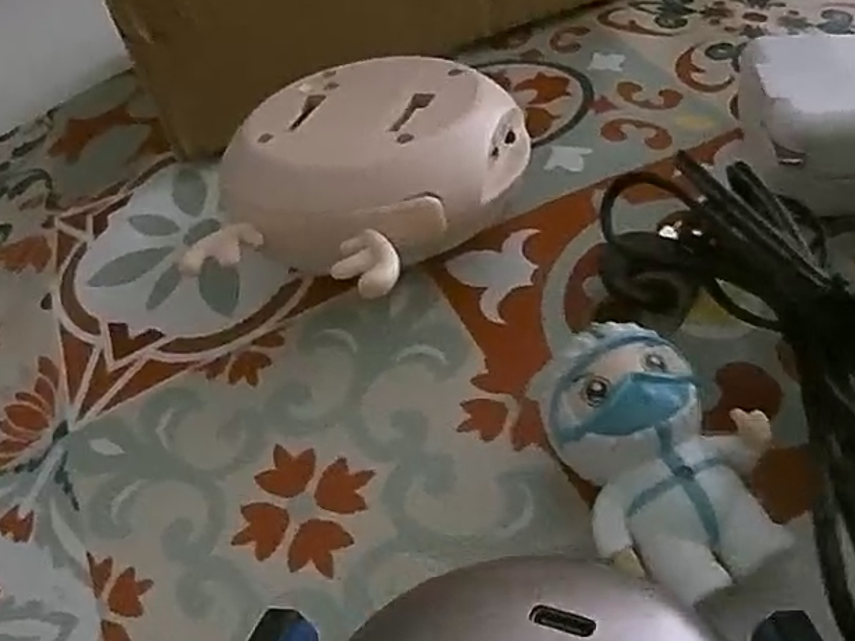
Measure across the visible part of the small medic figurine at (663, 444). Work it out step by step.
Real size: about 4.7 cm
Edges: (607, 321), (729, 587)
Size in the image = sqrt((729 - 607)^2 + (587 - 321)^2) = 293 px
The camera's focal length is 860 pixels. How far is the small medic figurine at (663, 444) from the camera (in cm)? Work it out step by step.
Distance = focal length * real size / size in the image = 860 * 4.7 / 293 = 13.8 cm
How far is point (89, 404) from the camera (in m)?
0.18
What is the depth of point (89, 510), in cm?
16.2
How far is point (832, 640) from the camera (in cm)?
12.7
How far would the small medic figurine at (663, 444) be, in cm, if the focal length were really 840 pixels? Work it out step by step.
Distance = focal length * real size / size in the image = 840 * 4.7 / 293 = 13.5 cm
